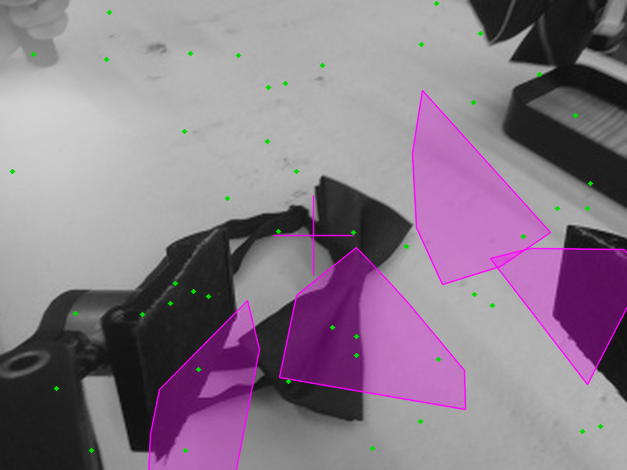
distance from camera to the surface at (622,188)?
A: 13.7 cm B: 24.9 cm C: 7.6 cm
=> B
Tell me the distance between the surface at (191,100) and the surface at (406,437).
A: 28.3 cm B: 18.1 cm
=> A
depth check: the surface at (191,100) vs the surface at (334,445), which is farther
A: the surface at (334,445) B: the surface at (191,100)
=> B
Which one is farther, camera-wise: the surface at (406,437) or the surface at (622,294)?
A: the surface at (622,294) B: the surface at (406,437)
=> B
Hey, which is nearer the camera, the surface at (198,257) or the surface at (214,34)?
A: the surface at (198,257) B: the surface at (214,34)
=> A
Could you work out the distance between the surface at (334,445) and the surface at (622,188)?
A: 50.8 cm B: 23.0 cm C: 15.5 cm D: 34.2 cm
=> B
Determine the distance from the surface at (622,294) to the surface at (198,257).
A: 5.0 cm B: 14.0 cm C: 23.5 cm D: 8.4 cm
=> D
